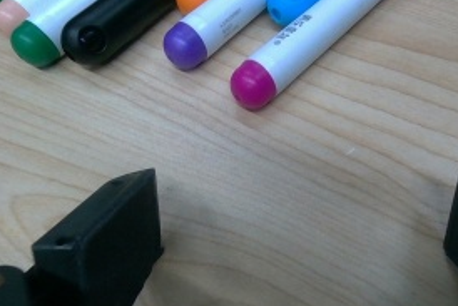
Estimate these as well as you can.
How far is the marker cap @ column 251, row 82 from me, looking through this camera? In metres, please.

0.114 metres

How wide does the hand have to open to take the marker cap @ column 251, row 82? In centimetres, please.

1.4 centimetres

